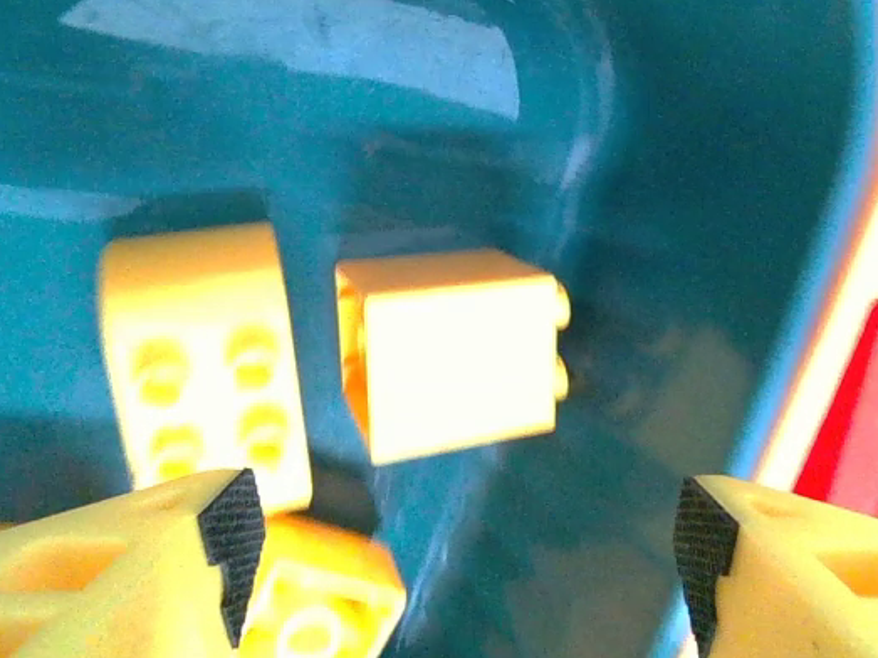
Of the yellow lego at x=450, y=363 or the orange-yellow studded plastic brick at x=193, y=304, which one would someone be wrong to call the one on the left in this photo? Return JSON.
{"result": "the yellow lego"}
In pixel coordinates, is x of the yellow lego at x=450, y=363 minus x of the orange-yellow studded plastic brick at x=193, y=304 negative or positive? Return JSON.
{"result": "positive"}
